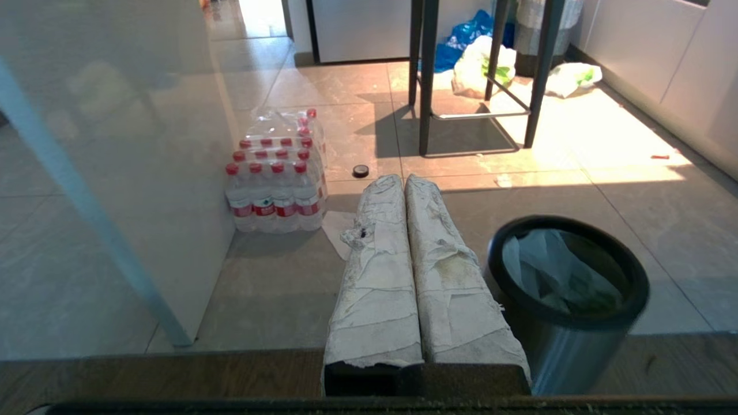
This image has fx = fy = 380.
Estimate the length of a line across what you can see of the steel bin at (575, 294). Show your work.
True size ≈ 24.3 cm
Edge pixels: (548, 215), (602, 373)
Size in the image = √((602 - 548)² + (373 - 215)²) = 167 px
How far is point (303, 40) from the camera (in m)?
2.121
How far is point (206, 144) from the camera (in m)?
0.940
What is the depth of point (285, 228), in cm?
107.3
